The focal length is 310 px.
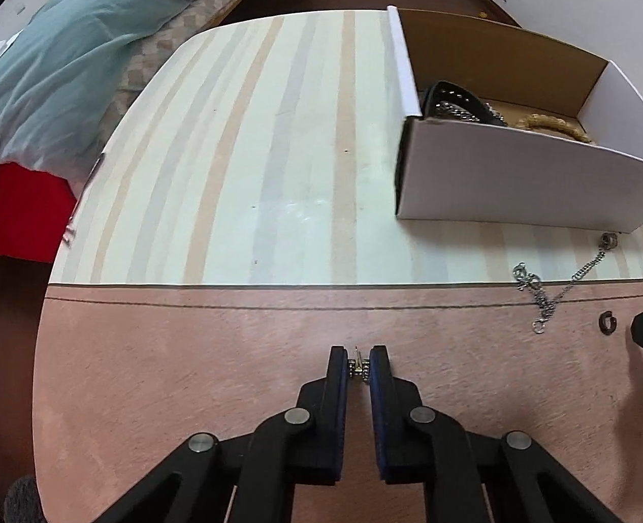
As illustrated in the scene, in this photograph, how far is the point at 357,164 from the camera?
181 millimetres

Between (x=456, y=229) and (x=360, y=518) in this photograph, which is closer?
(x=360, y=518)

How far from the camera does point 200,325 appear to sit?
0.152 m

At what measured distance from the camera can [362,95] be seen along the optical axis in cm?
20.9

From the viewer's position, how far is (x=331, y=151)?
0.187 meters

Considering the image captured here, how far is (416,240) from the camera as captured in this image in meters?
0.156

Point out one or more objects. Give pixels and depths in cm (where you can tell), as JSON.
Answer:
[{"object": "worktop", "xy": [176, 386], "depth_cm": 14.0}, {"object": "small gold-coloured earring", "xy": [357, 368], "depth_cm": 13.2}, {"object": "open cardboard box", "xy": [532, 188], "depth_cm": 12.1}, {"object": "dark studded band", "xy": [455, 99]}]

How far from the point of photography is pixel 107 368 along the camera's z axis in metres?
0.147

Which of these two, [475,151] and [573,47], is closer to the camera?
[475,151]

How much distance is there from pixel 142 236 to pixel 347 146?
14.4 cm

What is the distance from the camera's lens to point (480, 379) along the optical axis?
12.4cm

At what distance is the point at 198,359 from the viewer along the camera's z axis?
0.145 m

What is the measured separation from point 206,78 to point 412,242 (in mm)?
250

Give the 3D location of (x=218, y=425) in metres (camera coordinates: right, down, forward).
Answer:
(-0.052, 0.078, 0.130)

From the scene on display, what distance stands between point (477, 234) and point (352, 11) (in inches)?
12.45

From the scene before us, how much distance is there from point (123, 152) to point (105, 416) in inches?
8.20

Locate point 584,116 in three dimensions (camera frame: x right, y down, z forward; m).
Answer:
(0.216, -0.128, 0.170)
